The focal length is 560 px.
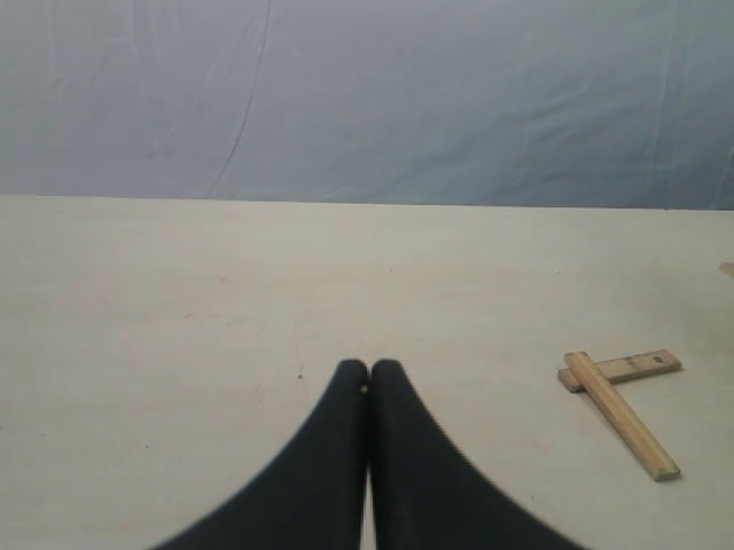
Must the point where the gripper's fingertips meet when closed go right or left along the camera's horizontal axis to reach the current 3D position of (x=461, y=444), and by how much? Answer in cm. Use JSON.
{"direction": "right", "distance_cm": 6.2}

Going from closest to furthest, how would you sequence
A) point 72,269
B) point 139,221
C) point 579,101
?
point 72,269
point 139,221
point 579,101

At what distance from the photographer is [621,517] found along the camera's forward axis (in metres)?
0.33

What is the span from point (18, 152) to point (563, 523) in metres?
0.67

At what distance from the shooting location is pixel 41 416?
36.1 centimetres

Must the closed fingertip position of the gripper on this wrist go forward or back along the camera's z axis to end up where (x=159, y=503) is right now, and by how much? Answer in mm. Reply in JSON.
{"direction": "forward", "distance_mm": 194}

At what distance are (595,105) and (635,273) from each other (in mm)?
292

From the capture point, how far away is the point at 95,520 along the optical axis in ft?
0.99

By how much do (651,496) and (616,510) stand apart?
3.0 centimetres

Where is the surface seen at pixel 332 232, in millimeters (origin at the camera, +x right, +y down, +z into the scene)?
(-37, -20, 635)

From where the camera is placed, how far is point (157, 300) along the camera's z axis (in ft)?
1.59

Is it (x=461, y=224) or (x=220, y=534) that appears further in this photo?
(x=461, y=224)

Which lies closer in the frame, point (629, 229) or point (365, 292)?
point (365, 292)

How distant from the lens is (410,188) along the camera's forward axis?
794 mm

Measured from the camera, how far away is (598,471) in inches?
14.27

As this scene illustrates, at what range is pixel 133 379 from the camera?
39.7cm

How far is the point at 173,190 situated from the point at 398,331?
1.303 feet

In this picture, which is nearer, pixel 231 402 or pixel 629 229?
pixel 231 402

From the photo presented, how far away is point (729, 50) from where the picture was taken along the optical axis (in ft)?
2.61

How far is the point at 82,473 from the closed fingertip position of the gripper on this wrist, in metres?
0.28

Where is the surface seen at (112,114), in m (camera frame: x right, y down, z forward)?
(-0.297, -0.160, 0.671)

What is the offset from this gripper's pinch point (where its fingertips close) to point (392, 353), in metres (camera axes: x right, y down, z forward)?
(0.020, 0.051, 0.330)

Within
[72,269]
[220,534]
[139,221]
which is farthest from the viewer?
[139,221]

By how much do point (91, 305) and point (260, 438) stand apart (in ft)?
0.68

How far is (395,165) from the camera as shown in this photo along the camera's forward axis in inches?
30.51

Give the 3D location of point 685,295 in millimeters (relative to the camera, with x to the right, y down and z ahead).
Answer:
(326, 46, 580)

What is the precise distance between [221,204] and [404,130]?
0.855ft
